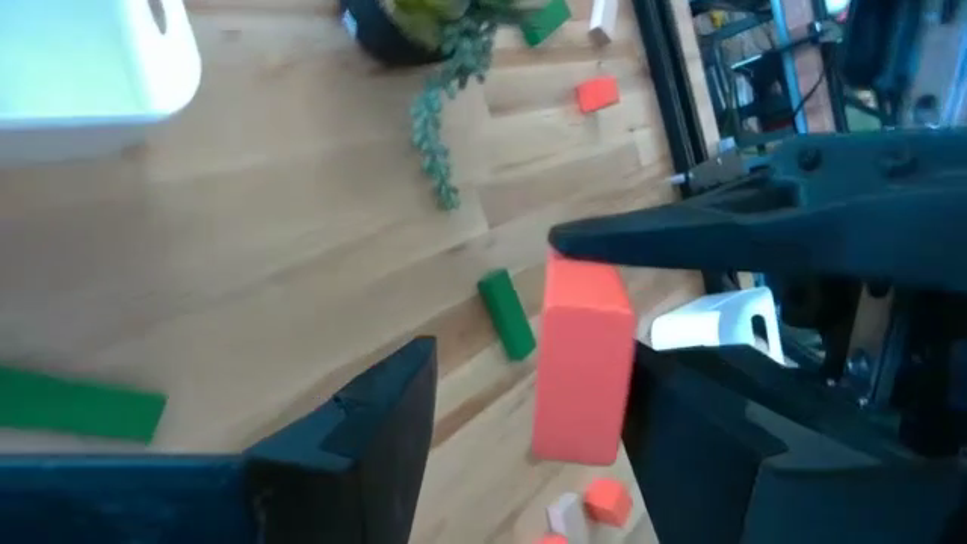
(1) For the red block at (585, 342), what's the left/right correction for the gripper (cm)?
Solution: right 0.6 cm
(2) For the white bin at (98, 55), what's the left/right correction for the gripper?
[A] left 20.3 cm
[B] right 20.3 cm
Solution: [A] left 20.3 cm
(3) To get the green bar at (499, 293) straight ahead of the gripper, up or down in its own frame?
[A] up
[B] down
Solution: [B] down
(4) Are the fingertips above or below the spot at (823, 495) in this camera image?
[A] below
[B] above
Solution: [B] above
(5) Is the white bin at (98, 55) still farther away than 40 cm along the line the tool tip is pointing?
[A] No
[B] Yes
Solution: [A] No
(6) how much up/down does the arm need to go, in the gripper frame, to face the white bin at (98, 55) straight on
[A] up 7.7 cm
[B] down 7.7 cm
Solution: [A] up 7.7 cm
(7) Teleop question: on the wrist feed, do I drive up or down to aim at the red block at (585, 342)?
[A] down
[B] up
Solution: [B] up
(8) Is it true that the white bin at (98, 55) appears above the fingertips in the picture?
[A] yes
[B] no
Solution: [A] yes
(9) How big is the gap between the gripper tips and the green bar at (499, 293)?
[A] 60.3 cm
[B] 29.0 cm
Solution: [B] 29.0 cm
